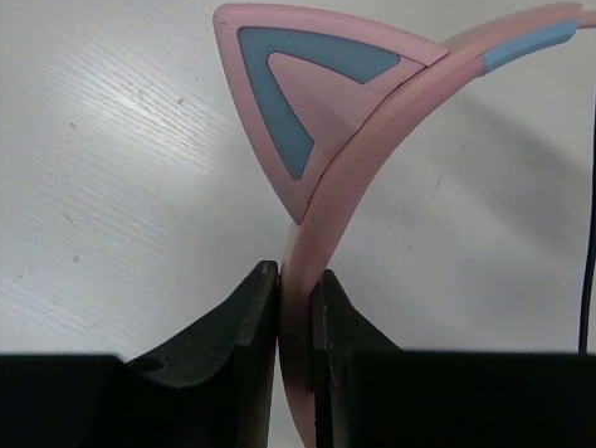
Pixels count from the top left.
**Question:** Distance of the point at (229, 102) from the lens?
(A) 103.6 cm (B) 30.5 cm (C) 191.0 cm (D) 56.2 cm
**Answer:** B

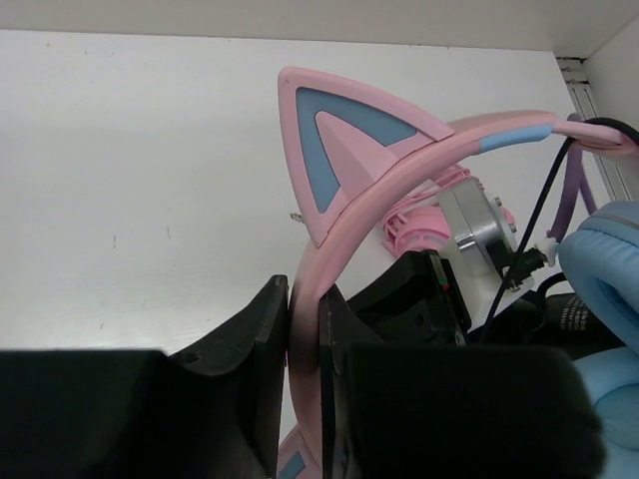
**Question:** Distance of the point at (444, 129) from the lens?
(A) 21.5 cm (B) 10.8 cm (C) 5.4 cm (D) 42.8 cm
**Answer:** B

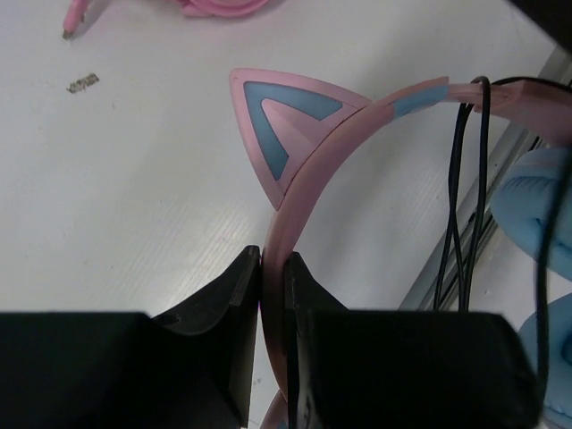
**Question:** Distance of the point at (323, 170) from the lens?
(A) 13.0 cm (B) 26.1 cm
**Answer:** A

